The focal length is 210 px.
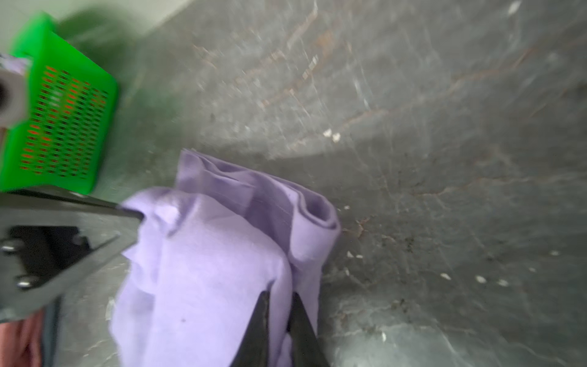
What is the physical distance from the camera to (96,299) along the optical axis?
280 millimetres

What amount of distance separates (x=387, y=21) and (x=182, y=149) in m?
0.22

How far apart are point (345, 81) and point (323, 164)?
0.193ft

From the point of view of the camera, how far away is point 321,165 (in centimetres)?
14.8

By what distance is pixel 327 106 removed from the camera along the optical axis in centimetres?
15.3

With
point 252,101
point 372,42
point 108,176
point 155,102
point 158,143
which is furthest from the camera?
point 108,176

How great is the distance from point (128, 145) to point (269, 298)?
12.55 inches

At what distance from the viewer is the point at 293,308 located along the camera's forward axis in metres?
0.09

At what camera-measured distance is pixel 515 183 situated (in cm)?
9.8

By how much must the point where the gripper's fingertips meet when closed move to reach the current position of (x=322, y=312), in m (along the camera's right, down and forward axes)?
(0.028, 0.027, 0.037)

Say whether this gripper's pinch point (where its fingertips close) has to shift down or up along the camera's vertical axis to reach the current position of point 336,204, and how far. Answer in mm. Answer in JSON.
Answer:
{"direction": "up", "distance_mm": 37}

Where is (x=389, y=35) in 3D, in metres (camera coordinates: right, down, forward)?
(0.074, -0.093, 0.138)

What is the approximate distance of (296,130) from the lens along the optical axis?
163 millimetres

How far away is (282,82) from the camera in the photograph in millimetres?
177

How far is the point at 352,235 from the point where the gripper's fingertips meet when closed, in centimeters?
6.2

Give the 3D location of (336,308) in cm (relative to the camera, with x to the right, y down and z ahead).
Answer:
(3.5, 7.3, 12.8)

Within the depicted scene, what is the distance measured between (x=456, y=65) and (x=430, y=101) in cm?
2.1

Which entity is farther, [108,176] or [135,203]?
[108,176]

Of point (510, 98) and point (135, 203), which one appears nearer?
point (510, 98)

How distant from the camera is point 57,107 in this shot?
27.7cm

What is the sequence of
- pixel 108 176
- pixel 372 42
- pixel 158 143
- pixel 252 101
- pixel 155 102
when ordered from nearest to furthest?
pixel 372 42 < pixel 252 101 < pixel 158 143 < pixel 155 102 < pixel 108 176

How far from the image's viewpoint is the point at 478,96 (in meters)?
0.11

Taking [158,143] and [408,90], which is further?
[158,143]

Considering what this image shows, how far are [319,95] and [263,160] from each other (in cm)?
6.5

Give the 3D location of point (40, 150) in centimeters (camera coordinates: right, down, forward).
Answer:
(-31.7, -4.2, 27.2)

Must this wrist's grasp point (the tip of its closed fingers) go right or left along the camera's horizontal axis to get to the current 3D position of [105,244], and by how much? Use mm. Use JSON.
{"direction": "left", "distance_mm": 109}

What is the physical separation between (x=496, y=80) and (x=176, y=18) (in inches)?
14.10
